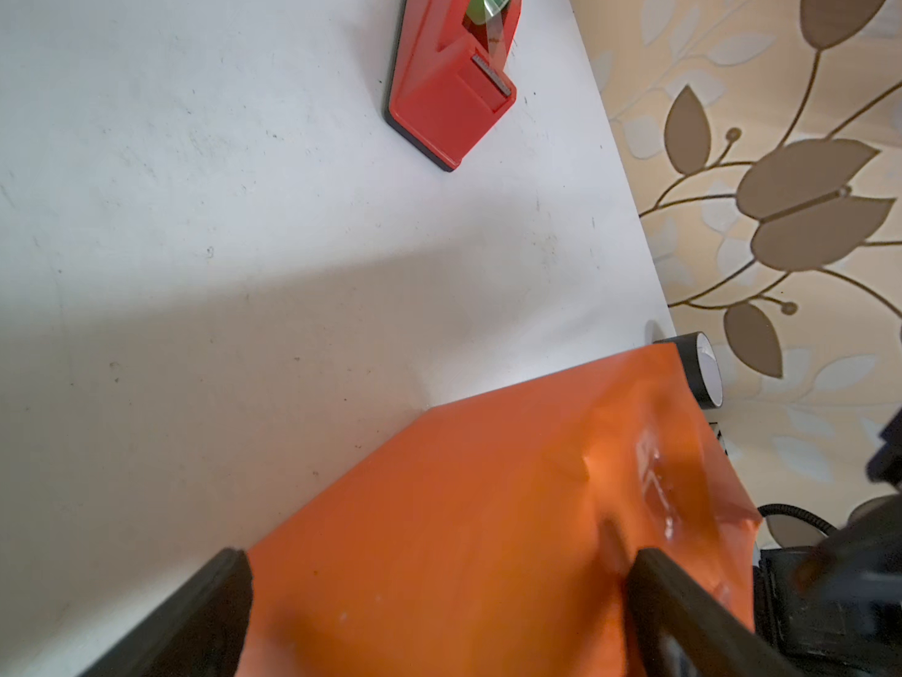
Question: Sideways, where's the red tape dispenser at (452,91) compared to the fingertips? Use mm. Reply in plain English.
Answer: 10 millimeters to the right.

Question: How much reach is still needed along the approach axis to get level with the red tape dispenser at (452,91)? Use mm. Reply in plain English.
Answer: 213 millimeters from the fingertips.

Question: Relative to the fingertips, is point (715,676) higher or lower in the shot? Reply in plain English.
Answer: In the shot, point (715,676) appears lower than the fingertips.

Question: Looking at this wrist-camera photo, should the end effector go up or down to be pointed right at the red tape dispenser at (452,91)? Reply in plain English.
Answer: Go up to aim at the red tape dispenser at (452,91).

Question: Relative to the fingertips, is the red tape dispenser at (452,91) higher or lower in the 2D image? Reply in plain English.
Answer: The red tape dispenser at (452,91) is higher in the 2D image.

